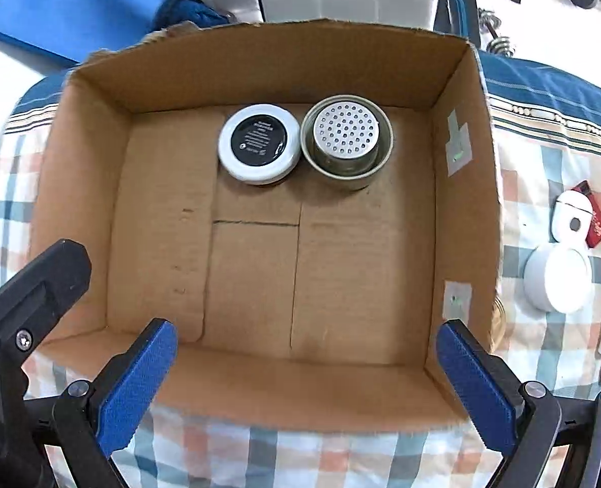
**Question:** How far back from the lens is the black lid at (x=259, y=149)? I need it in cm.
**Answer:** 25.2

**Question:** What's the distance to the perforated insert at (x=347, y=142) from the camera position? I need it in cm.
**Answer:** 21.2

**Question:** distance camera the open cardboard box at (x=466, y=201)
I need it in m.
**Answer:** 0.195

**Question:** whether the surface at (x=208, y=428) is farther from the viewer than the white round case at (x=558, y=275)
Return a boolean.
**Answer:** True

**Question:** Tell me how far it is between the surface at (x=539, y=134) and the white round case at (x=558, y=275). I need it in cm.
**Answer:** 14.3

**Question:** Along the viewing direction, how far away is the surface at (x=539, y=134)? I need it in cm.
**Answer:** 23.4

